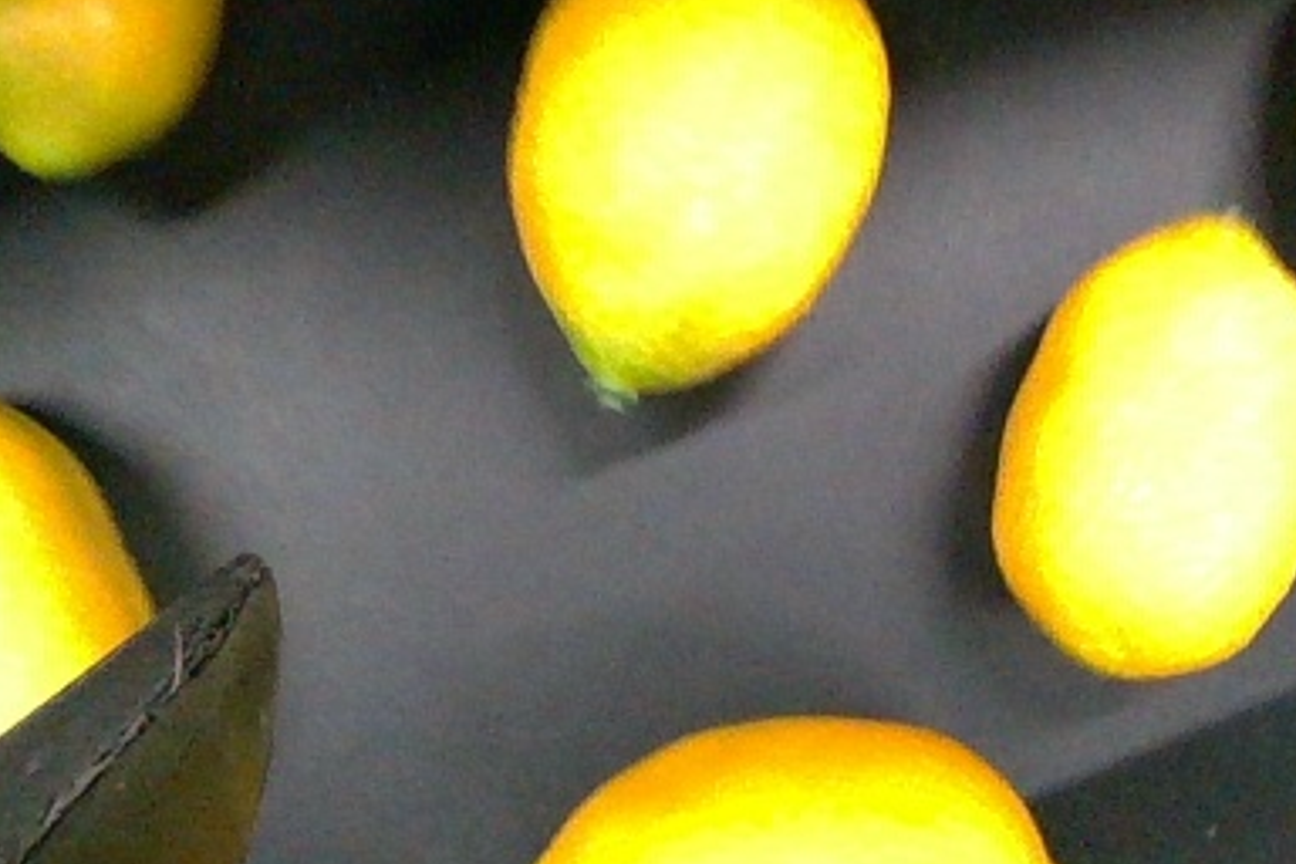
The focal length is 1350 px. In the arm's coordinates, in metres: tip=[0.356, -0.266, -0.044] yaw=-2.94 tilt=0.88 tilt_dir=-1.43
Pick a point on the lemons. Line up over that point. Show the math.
Lemons: pixel (693, 146)
Where the gripper would land: (692, 725)
Offset right in the image ≈ -0.006 m
Offset up in the image ≈ 0.081 m
Image right, in the arm's axes = (cos(yaw), sin(yaw)) = (cos(-2.94), sin(-2.94)) = (-0.980, -0.200)
Image up, in the arm's axes = (-sin(yaw), cos(yaw)) = (0.200, -0.980)
Move = offset right × image right + offset up × image up = -0.006 × (-0.980, -0.200) + 0.081 × (0.200, -0.980) = (0.022, -0.078) m
New position = tip + move = (0.356, -0.266) + (0.022, -0.078) = (0.378, -0.344) m
Distance to move = √(0.022² + (-0.078)²) = 0.081 m
Lined up already (within 0.02 m)? 0.081 ≥ 0.02, so no
